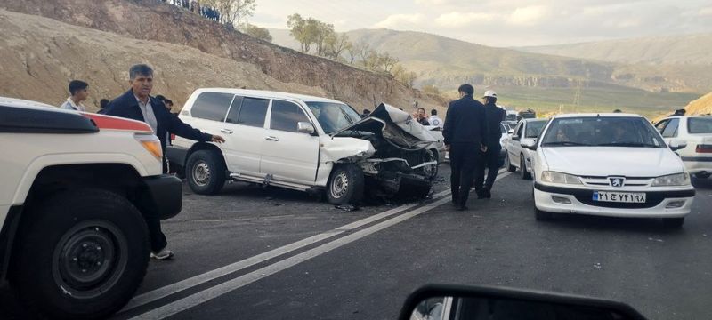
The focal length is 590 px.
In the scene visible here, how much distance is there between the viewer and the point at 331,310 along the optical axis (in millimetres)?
4324

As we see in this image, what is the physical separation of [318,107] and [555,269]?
5708 mm

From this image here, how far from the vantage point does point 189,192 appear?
10859 mm

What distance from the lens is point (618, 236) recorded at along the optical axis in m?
7.24

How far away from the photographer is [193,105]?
11250 mm

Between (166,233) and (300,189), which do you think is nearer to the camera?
(166,233)

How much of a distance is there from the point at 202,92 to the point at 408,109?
163 feet

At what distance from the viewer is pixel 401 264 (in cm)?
577

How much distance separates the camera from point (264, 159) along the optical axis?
33.2ft

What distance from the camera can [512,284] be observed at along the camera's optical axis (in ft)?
16.6

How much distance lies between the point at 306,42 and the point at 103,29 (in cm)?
3862

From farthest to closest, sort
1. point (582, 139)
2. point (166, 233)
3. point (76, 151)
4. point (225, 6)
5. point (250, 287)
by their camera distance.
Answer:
point (225, 6) > point (582, 139) > point (166, 233) > point (250, 287) > point (76, 151)

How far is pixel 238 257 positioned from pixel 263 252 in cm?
30

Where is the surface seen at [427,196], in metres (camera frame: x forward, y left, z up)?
(10.54, -1.28, -0.65)

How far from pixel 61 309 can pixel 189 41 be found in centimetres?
3740

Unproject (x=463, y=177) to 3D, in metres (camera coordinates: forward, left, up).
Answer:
(9.02, -1.64, -0.27)

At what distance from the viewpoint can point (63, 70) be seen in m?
24.9

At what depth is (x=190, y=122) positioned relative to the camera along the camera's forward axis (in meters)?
11.0

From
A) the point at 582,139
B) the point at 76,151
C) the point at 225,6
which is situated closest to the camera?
the point at 76,151

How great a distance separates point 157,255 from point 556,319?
187 inches

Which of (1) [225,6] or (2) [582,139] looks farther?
(1) [225,6]

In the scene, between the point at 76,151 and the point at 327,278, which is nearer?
the point at 76,151

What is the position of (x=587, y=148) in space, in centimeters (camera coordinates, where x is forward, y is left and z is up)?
(844, -333, 17)
